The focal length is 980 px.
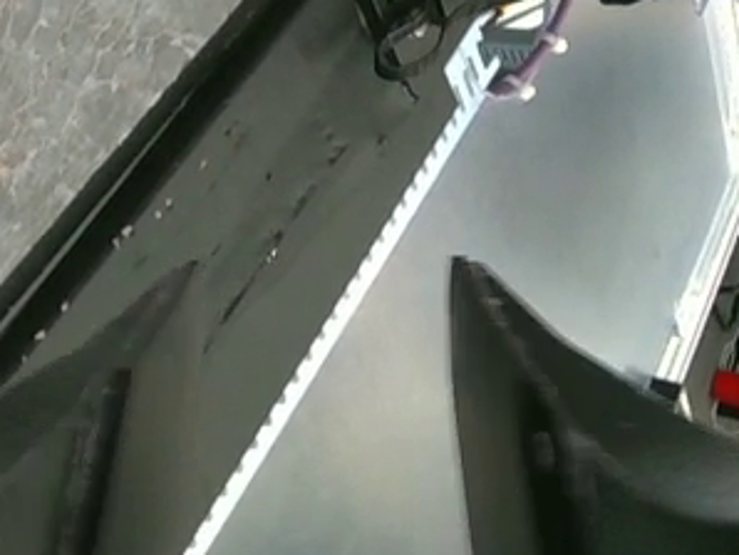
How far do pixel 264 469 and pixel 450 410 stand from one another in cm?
15.0

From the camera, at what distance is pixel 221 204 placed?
357 millimetres

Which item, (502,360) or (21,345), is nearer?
(502,360)

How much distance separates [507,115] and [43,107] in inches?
11.84

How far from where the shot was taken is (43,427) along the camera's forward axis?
0.085 metres

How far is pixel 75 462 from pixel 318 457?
0.364 meters

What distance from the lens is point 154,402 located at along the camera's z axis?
0.376 feet

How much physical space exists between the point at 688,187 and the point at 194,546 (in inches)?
22.46

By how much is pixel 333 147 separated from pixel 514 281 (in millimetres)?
203

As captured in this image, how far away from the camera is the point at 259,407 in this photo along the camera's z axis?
0.397 meters

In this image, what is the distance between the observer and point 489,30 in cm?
49.8

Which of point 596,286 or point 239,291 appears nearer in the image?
point 239,291

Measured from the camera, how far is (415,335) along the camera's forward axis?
19.27 inches

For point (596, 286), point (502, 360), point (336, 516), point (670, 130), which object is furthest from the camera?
point (670, 130)

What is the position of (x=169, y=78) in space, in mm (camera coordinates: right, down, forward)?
(-68, -68, 324)

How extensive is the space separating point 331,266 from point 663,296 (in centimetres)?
46.6

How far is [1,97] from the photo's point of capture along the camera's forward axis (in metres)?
0.273

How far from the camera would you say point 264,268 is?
1.255ft

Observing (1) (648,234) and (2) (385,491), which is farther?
(1) (648,234)

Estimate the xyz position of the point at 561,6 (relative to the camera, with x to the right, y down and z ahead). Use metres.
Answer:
(0.107, -0.151, 0.532)

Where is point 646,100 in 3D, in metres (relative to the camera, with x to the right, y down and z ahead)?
(0.200, -0.129, 0.702)

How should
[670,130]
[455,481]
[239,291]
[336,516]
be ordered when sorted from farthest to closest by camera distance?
[670,130] → [455,481] → [336,516] → [239,291]

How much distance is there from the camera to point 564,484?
0.084m
